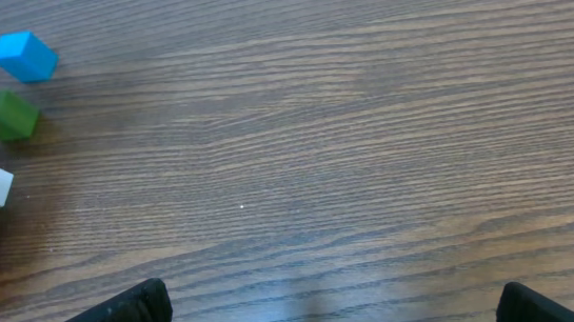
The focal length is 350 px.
Quick one: in the image, is the blue cube at pixel (24, 57) down or up from the green cube at pixel (18, 114)? up
Alignment check: must the blue cube at pixel (24, 57) move left or right in the picture to be in line with the fixed gripper? right
Quick check: is the end effector to the left of the green cube at pixel (18, 114)? no
Would moving the gripper ahead by 10 centimeters carry its fingertips past the blue cube at pixel (24, 57)? no
gripper goes 40 centimeters forward, fingertips short of the green cube at pixel (18, 114)? no
